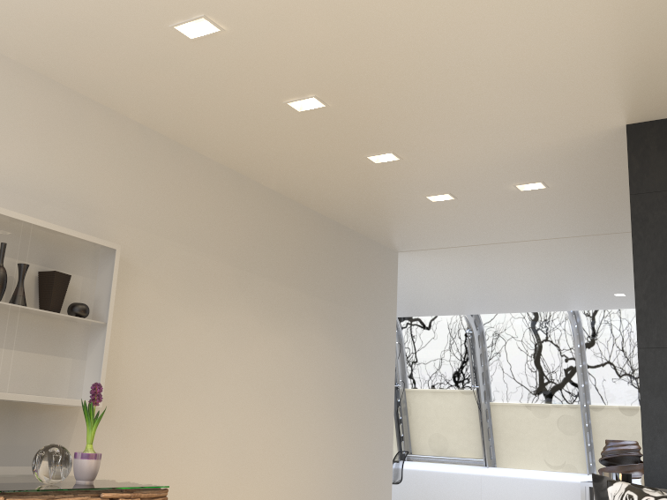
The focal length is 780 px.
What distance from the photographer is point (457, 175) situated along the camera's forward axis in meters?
5.66

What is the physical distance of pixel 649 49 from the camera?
12.4ft

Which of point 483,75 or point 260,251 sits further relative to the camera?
point 260,251

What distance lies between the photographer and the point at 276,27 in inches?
146

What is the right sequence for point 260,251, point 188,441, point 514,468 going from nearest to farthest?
point 188,441 < point 260,251 < point 514,468

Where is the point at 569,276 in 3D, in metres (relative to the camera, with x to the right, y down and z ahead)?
(2.60, 0.29, 8.73)

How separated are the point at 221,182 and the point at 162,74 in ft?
4.80

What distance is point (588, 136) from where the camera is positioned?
4.84 meters

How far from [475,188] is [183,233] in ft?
7.28

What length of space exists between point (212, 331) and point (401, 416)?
335 inches

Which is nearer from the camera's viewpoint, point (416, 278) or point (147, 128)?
point (147, 128)

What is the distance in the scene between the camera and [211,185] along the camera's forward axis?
551cm

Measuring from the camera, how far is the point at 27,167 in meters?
4.17

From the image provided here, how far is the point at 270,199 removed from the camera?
6.13m

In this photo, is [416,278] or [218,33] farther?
[416,278]

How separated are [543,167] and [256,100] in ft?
6.92

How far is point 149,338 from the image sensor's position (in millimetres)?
4863

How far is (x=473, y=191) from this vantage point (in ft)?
19.7

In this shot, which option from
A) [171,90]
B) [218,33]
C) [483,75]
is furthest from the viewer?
[171,90]

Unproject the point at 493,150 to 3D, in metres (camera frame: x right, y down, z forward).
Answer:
(1.04, -0.65, 5.14)

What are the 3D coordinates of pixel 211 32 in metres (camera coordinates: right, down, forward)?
(-0.59, -1.06, 3.77)

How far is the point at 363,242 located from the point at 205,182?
2.30 m

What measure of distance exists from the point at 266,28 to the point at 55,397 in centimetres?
216
